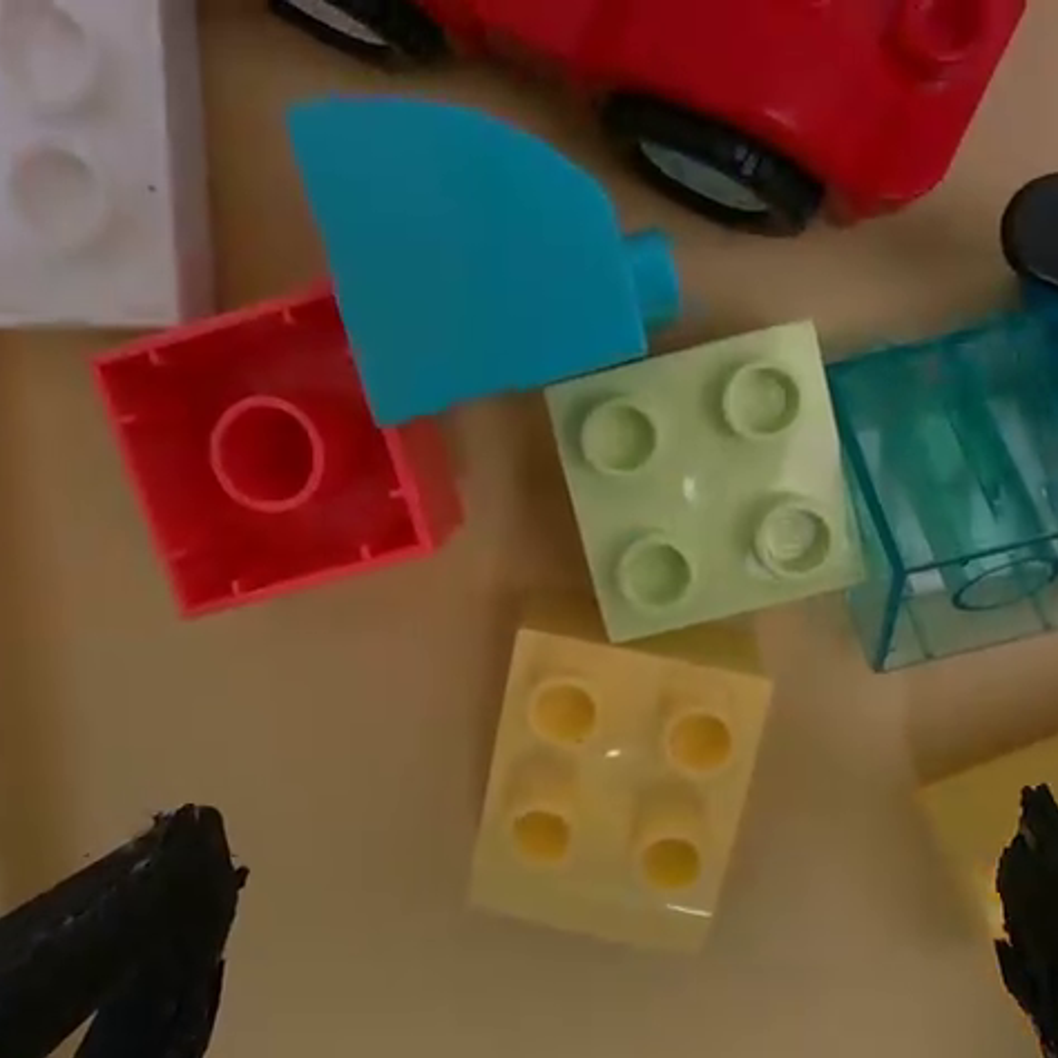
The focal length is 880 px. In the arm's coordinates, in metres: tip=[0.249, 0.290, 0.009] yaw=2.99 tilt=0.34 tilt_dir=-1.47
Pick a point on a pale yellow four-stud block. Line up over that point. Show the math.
Pale yellow four-stud block: pixel (621, 782)
Where the gripper would land: (623, 802)
Error right in the image ≈ 0.000 m
Error up in the image ≈ 0.002 m
Image right, in the arm's axes = (cos(yaw), sin(yaw)) = (cos(2.99), sin(2.99)) = (-0.989, 0.151)
Image up, in the arm's axes = (-sin(yaw), cos(yaw)) = (-0.151, -0.989)
Move = error right × image right + error up × image up = 0.000 × (-0.989, 0.151) + 0.002 × (-0.151, -0.989) = (0.000, -0.002) m
New position = tip + move = (0.249, 0.290) + (0.000, -0.002) = (0.249, 0.288) m
Length of the move = √(0.000² + (-0.002)²) = 0.002 m
Already lined up (within 0.02 m)? 0.002 < 0.02, so yes
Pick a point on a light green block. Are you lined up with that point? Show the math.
Light green block: pixel (706, 481)
Where the gripper would land: (623, 802)
Error right in the image ≈ 0.010 m
Error up in the image ≈ 0.040 m
Image right, in the arm's axes = (cos(yaw), sin(yaw)) = (cos(2.99), sin(2.99)) = (-0.989, 0.151)
Image up, in the arm's axes = (-sin(yaw), cos(yaw)) = (-0.151, -0.989)
Move = error right × image right + error up × image up = 0.010 × (-0.989, 0.151) + 0.040 × (-0.151, -0.989) = (-0.016, -0.038) m
New position = tip + move = (0.249, 0.290) + (-0.016, -0.038) = (0.233, 0.252) m
Length of the move = √((-0.016)² + (-0.038)²) = 0.041 m
Lined up (within 0.02 m)? 0.041 ≥ 0.02, so no
